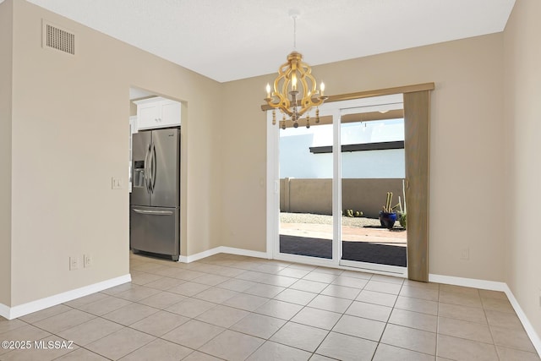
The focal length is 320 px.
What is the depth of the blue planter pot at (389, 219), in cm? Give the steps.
Endpoints: (388, 212), (388, 228)
Physical span ≈ 22.5 cm
Span in pixels = 228 - 212 = 16 px
Distance = focal length × physical span / span in pixels = 320 × 22.5 / 16 = 450.0 cm
